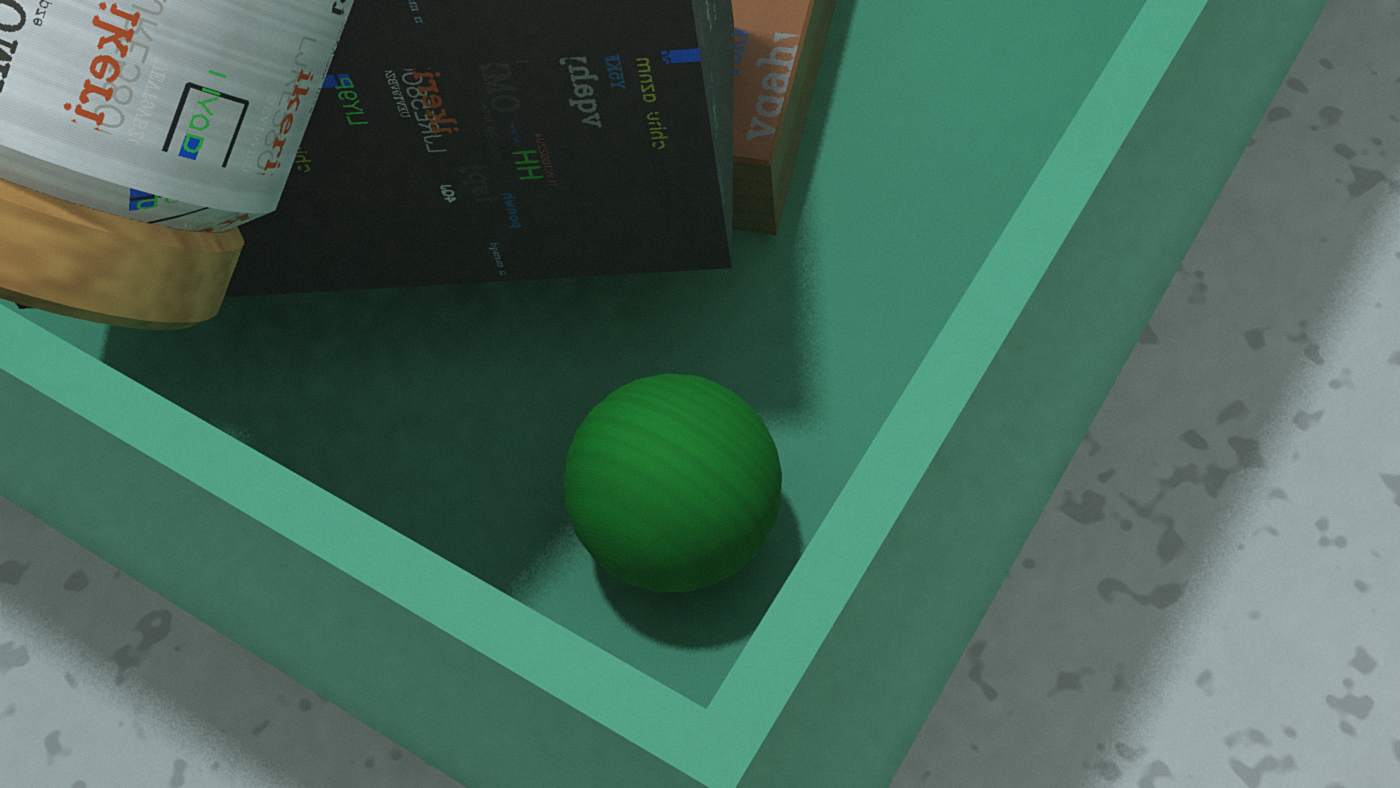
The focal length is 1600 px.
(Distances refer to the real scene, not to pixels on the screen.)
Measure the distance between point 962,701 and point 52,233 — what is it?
174 mm

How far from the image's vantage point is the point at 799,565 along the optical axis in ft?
0.584

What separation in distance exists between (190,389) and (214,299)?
10.8 cm

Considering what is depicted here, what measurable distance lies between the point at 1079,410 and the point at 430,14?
0.434 ft

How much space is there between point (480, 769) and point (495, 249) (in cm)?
9.4

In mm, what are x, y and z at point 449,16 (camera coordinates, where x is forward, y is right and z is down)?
(249, -39, -59)

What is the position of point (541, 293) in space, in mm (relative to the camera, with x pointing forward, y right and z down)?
(339, -34, -21)

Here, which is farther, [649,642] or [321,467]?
[321,467]

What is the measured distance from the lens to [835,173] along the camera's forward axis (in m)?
0.347

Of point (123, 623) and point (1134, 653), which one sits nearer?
point (1134, 653)

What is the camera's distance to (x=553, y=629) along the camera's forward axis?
177mm

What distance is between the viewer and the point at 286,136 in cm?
22.7

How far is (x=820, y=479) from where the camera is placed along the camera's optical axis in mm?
312

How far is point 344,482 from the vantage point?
12.63 inches

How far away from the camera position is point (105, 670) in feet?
1.014

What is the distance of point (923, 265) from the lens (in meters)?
0.334

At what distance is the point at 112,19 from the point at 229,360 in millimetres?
146

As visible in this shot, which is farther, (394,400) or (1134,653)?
(394,400)

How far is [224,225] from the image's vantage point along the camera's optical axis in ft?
0.746

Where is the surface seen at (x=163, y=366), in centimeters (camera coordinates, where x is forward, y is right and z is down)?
(33.8, -11.3, -0.6)

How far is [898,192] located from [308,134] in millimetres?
131
